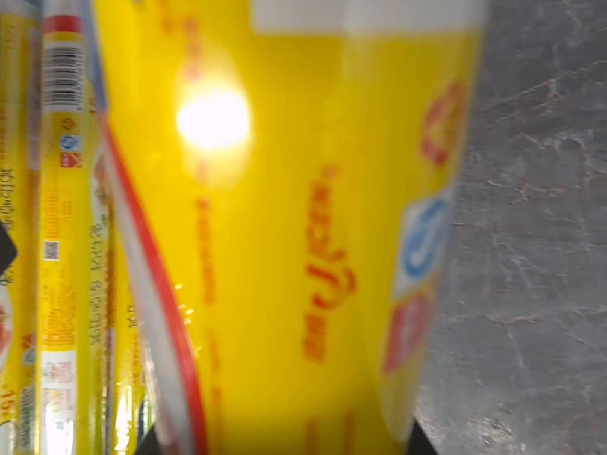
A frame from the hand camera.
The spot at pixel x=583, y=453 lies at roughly 243mm from the camera.
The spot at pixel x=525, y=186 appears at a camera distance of 244mm.
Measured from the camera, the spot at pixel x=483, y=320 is 252mm away.
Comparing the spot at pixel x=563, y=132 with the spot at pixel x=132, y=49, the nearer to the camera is the spot at pixel x=132, y=49.
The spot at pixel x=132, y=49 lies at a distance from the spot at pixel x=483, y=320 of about 253mm.
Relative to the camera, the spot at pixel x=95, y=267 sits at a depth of 246mm.
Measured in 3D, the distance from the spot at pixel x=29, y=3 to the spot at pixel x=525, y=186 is 339mm.
